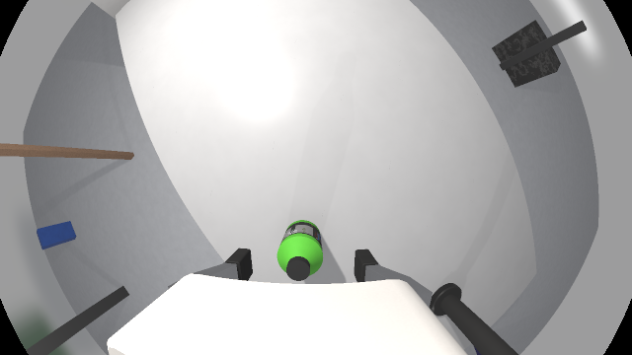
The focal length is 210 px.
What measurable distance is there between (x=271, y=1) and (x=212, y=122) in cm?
31.6

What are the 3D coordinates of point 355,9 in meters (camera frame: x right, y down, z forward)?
(0.088, -0.380, 0.364)

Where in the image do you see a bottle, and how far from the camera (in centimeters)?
[300, 250], 26.5 centimeters

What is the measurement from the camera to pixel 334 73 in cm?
37.0

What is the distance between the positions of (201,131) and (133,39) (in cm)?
43.7

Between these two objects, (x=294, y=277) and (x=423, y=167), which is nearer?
(x=294, y=277)

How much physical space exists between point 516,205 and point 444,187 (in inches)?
11.51

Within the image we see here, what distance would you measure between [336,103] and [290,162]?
138 mm

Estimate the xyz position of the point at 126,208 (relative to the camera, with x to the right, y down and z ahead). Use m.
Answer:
(-1.499, 0.247, 1.180)

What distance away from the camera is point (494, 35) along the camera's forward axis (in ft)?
3.842

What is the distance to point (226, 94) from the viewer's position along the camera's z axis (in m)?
0.368

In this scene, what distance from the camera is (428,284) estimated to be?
391 mm

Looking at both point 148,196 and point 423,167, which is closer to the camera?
point 423,167

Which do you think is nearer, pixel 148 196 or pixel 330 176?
pixel 330 176

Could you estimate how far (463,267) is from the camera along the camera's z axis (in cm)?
39.2

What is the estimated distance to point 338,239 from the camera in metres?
0.382

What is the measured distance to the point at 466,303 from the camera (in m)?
0.397

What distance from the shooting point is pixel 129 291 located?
1208mm
